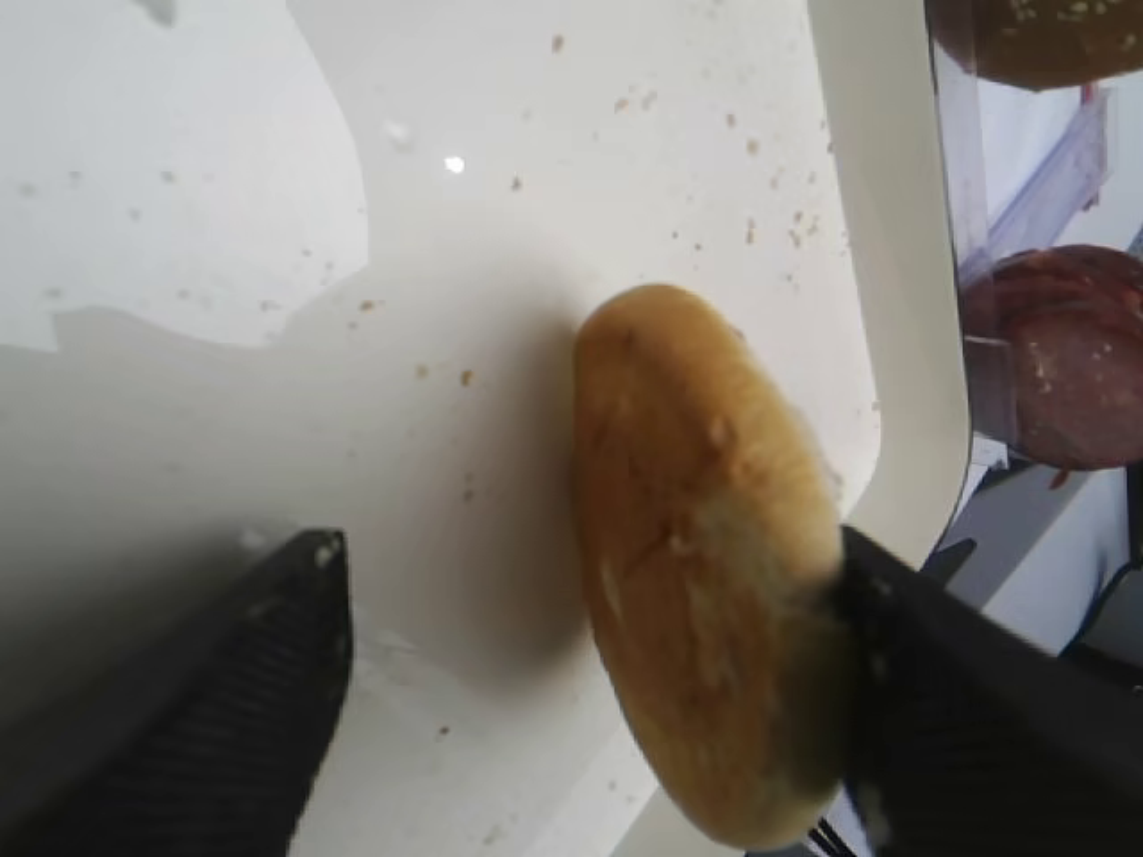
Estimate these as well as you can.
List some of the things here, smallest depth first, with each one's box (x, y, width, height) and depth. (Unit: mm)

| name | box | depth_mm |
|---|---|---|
| brown seeded bun | [575, 286, 279, 564] | 109 |
| white tray | [0, 0, 882, 857] | 123 |
| brown seeded bun | [929, 0, 214, 91] | 204 |
| clear plastic container | [932, 4, 181, 439] | 318 |

